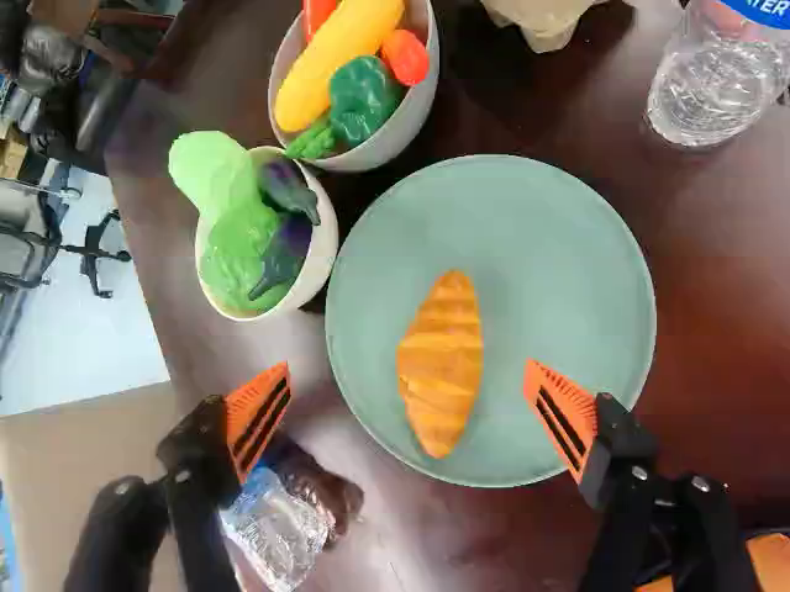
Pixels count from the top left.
Question: Not the length, the width: how wide is the croissant?
Answer: About 0.063 meters

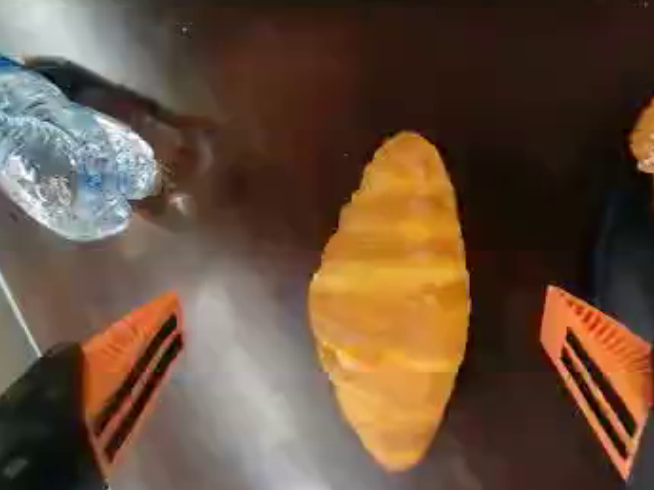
Question: Not the length, the width: how wide is the golden croissant?
Answer: About 0.063 meters

